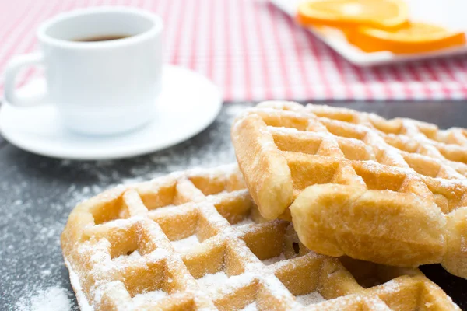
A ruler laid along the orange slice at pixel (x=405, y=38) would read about three inches.
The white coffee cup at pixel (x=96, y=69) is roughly three inches across.
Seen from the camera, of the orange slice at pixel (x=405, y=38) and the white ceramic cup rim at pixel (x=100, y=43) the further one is the orange slice.
